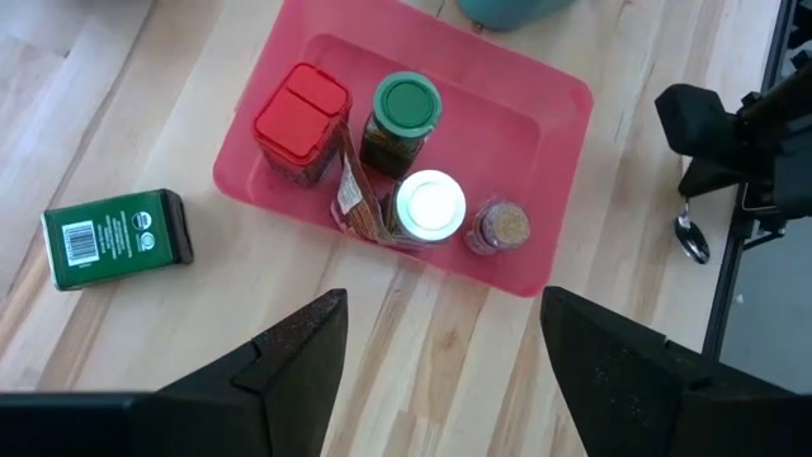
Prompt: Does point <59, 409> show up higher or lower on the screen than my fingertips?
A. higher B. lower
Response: B

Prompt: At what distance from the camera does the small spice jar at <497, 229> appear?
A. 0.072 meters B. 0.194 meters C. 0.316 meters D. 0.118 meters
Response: C

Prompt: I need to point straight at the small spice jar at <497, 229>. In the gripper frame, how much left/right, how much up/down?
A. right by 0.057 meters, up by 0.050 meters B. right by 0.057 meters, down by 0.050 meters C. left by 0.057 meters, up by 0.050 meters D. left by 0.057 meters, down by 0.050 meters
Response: B

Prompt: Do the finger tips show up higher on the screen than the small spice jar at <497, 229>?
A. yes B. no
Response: B

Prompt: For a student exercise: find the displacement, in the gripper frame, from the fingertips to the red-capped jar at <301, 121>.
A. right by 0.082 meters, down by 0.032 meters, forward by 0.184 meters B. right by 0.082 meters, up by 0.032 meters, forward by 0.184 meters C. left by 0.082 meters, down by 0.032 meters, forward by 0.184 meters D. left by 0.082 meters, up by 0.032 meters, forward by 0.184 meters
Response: D

